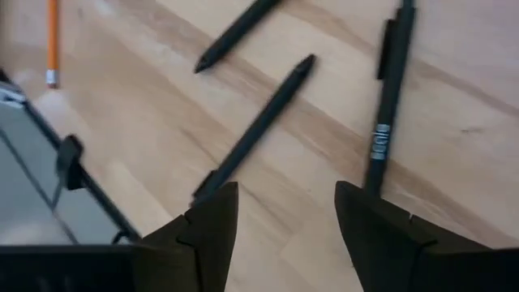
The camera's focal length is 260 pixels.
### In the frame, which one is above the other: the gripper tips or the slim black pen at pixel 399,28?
The slim black pen at pixel 399,28 appears above the gripper tips in the frame.

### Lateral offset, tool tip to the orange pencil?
From here, 9.2 inches left.

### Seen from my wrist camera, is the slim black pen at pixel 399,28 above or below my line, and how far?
A correction of 2.6 inches up.

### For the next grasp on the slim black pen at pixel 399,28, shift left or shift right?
I'd say right.

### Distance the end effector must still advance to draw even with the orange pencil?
The orange pencil is 7.7 inches ahead.

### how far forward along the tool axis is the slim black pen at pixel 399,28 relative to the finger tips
I'd say 1.8 inches.

